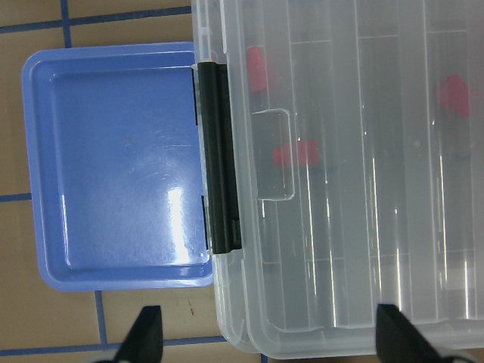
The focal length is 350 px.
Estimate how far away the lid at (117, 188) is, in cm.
48.5
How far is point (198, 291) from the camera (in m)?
0.515
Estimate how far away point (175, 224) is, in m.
0.509
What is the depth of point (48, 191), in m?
0.498
